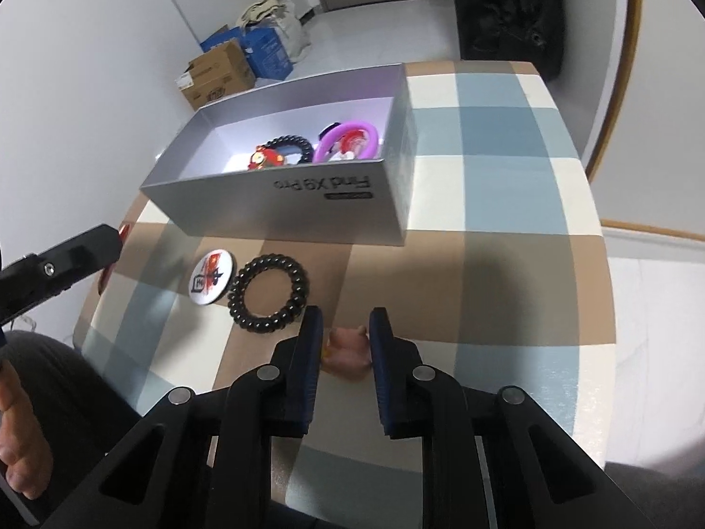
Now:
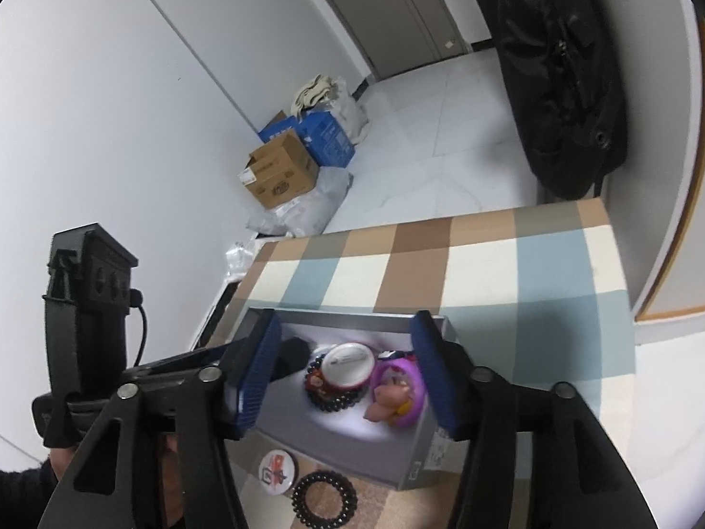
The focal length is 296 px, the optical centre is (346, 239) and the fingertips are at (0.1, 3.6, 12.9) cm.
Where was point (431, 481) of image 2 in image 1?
[401, 241]
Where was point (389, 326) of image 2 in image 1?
[345, 89]
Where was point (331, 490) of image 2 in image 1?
[278, 277]
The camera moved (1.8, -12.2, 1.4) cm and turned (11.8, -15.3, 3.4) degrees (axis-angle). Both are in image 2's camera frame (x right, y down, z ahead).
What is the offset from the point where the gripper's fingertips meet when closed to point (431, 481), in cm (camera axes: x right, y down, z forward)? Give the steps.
Match in image 1: (401, 241)
Lens distortion: too large to triangulate
Depth by eye ≈ 12.6 cm
Right of the camera ≈ 5.0 cm
Down from the camera ≈ 14.4 cm
Offset = (right, down, depth) - fingertips = (5.0, 14.4, 12.6) - (0.1, 3.6, 12.9) = (4.9, 10.8, -0.3) cm
If I closed now, would that point be between the fingertips? no
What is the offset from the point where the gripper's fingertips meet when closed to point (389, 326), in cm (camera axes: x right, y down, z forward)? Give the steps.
Match in image 1: (345, 89)
Lens distortion: too large to triangulate
Depth by eye ≈ 18.3 cm
Right of the camera ≈ 2.8 cm
Down from the camera ≈ 5.6 cm
Offset = (right, down, depth) - fingertips = (2.8, 5.6, 18.3) - (0.1, 3.6, 12.9) = (2.7, 2.0, 5.4) cm
If I closed now, would that point be between the fingertips? no
